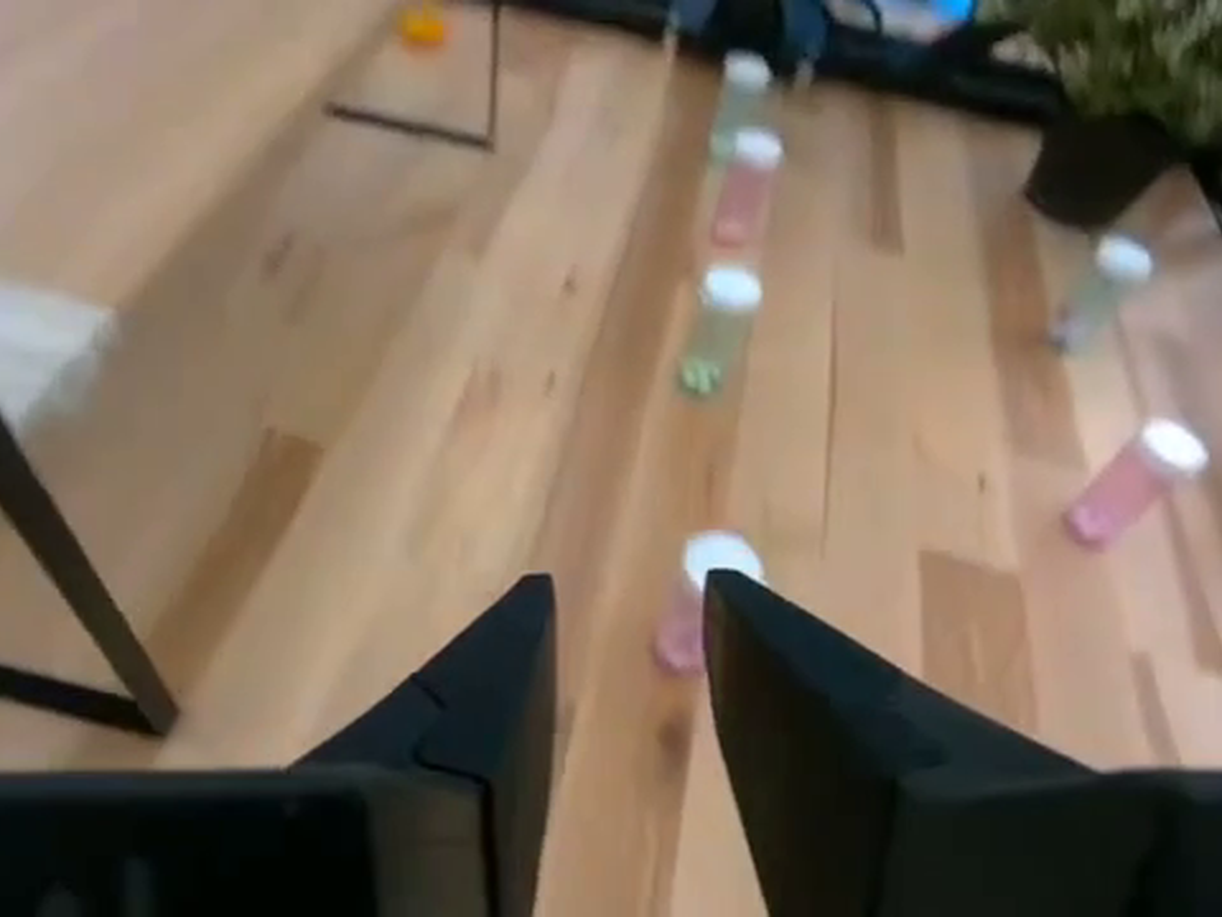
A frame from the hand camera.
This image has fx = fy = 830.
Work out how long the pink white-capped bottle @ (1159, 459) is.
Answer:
Roughly 66 mm at its longest.
